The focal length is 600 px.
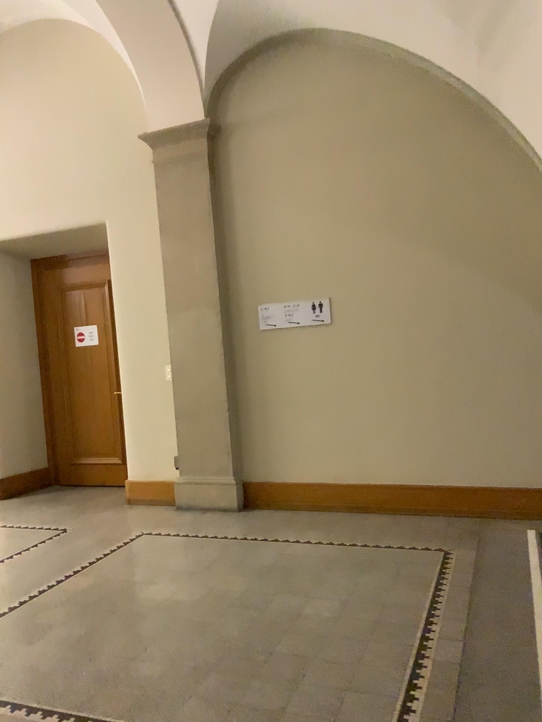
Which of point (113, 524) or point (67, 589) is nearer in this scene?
point (67, 589)

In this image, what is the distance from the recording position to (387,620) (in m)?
2.92

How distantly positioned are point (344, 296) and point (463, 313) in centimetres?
92

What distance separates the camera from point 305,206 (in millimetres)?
4887

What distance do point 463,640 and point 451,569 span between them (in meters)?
0.80

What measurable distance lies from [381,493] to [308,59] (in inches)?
138

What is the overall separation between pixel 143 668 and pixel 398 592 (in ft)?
4.53

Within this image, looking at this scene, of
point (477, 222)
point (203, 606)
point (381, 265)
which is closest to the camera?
point (203, 606)

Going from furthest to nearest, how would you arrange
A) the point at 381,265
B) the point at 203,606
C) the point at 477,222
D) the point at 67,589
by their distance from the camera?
1. the point at 381,265
2. the point at 477,222
3. the point at 67,589
4. the point at 203,606

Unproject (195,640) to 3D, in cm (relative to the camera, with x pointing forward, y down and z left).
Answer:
(287, 137, 36)

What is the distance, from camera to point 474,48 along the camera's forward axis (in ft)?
11.4

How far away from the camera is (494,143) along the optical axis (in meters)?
4.31

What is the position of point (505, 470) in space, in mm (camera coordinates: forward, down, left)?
(4391, 864, -1726)

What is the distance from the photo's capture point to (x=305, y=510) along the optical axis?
4.87 m

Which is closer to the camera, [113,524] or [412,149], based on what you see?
[412,149]

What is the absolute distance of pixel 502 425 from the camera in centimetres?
439

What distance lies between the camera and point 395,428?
4.70 m

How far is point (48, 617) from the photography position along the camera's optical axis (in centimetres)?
320

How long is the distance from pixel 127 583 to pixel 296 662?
1391mm

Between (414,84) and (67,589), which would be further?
(414,84)

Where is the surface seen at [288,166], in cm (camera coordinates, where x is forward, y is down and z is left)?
(493, -154, -15)

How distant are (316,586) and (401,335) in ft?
6.79

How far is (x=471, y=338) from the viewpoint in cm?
445
